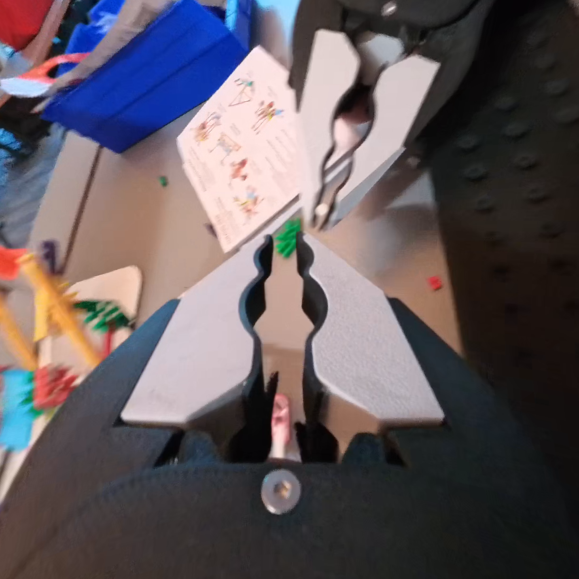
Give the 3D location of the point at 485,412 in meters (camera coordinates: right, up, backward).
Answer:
(0.040, -0.024, -0.067)

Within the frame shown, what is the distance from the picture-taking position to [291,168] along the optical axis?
273 millimetres

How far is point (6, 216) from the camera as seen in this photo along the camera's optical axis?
343.3cm

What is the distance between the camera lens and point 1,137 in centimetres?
390.0

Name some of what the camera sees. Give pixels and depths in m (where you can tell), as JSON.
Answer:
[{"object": "instruction booklet", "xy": [242, 145], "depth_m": 0.312}, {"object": "green snowflake connector", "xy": [288, 238]}]

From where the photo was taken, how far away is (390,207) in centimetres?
23.3

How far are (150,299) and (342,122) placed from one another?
0.26 meters

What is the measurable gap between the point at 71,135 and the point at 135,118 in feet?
1.09

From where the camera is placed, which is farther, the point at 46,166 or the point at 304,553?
the point at 46,166

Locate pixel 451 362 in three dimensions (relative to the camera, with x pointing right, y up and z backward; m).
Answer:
(0.038, -0.017, -0.077)

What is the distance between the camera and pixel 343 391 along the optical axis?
70 millimetres

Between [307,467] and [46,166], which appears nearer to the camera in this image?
[307,467]

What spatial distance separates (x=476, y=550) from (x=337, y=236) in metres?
0.22

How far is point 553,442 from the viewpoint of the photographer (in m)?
0.14

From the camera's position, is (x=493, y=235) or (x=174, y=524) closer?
(x=174, y=524)

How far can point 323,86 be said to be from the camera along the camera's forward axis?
0.16 meters

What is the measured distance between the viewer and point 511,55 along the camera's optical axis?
0.20m

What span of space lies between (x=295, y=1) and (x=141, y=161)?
0.29m
